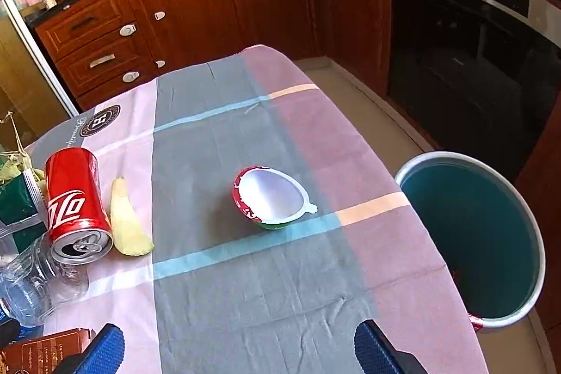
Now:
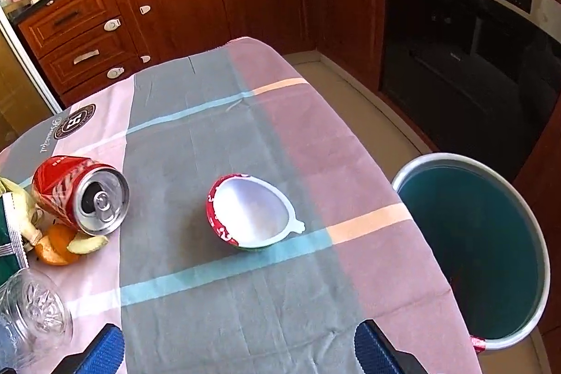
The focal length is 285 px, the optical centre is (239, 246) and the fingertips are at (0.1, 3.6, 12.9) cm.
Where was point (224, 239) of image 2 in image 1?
[249, 217]
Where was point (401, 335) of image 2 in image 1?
[401, 303]
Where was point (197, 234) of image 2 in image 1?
[223, 217]
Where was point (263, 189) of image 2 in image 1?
[281, 179]
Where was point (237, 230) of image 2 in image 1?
[260, 210]
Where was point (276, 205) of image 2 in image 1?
[292, 191]
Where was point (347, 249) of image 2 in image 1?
[354, 229]
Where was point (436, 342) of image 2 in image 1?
[434, 315]
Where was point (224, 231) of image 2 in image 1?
[249, 211]
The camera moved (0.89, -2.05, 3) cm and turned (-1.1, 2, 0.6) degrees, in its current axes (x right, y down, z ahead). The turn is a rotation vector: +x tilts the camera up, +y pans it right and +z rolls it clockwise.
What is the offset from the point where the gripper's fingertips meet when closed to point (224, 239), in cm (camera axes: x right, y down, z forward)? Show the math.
Same point in image 1: (249, 217)
Lens distortion: small
With the camera's turn undone = (249, 217) rotated by (1.1, -2, -0.6) degrees = (239, 211)
Parallax in y = 211 − 239 = -28 px
Pixels from centre = 211 − 246 = -35 px
Depth = (focal length × move down − pixels from centre × move ahead) ÷ parallax = (285 × (-2.05) − (-35) × 3) ÷ (-28) = (-584.25 − (-105)) ÷ (-28) = -479.25 ÷ (-28) = 17.1 cm
Right of the camera = (x − centre x) × depth ÷ focal length = (224 − 239) × 17.1 ÷ 285 = -0.9 cm
Down from the camera = (y − centre y) × depth ÷ focal length = (239 − 246) × 17.1 ÷ 285 = -0.4 cm
Offset = (right, down, depth) − fingertips = (-0.9, -0.4, 17.1) − (0.1, 3.6, 12.9) = (-1.0, -4.0, 4.2) cm
Is that point where the fingertips would close? no
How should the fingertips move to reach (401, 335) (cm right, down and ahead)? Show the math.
Same point in image 1: (401, 303)
Lens distortion: too large to triangulate
Estimated depth ≈ 14.8 cm
Right of the camera ≈ 9.9 cm
Down from the camera ≈ 5.5 cm
Offset = (right, down, depth) − fingertips = (9.9, 5.5, 14.8) − (0.1, 3.6, 12.9) = (9.8, 1.9, 1.9) cm
Is that point where the fingertips would close? no
